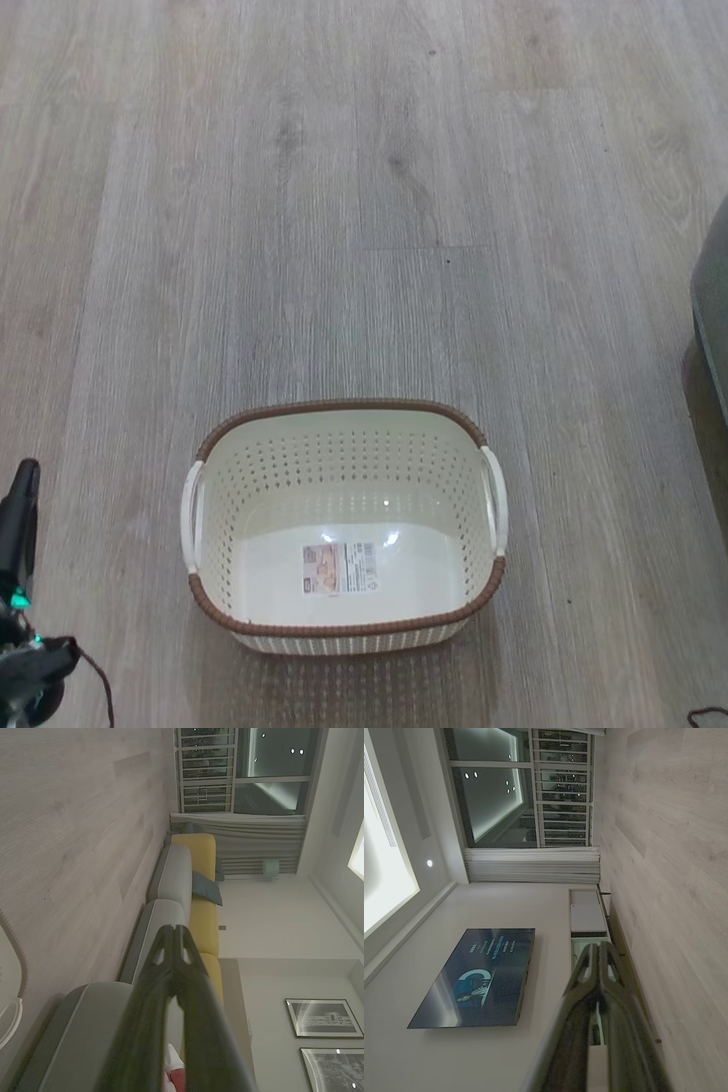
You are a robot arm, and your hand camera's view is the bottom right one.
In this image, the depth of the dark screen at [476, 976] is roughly 84.6 in.
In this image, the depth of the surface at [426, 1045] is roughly 69.4 in.
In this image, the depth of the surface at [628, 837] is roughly 81.2 in.
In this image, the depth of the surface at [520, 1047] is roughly 65.4 in.
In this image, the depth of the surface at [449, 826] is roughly 161.4 in.
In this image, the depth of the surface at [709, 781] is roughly 31.2 in.
